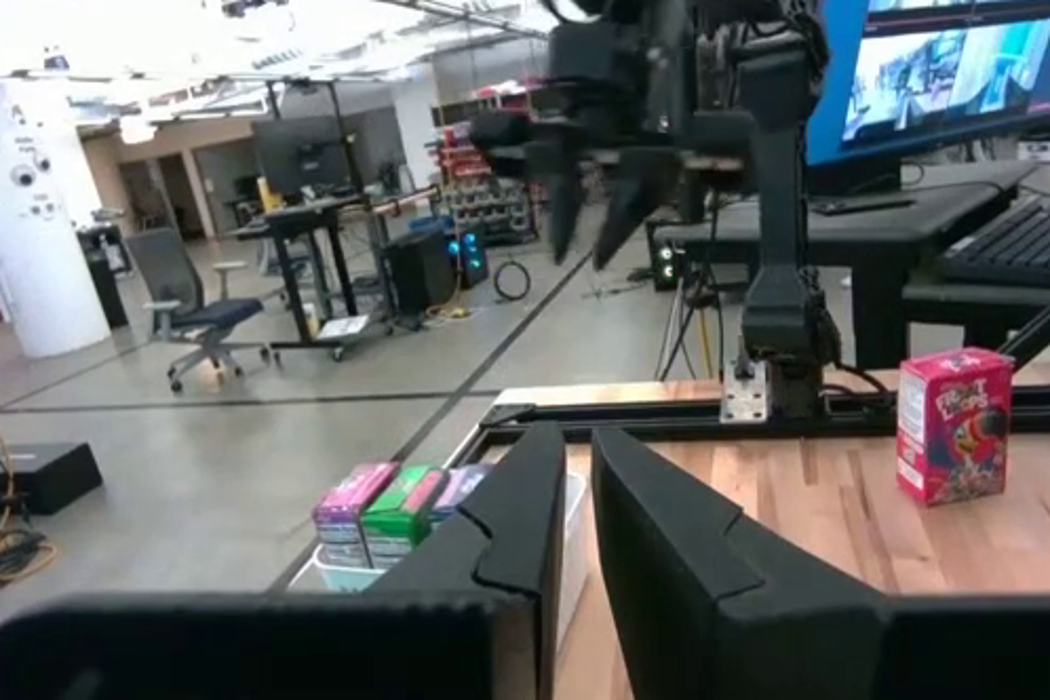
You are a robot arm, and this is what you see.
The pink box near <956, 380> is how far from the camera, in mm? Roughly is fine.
approx. 508 millimeters
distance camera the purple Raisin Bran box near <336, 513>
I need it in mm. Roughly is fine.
approx. 487 millimeters
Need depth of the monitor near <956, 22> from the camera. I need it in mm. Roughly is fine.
approx. 841 millimeters
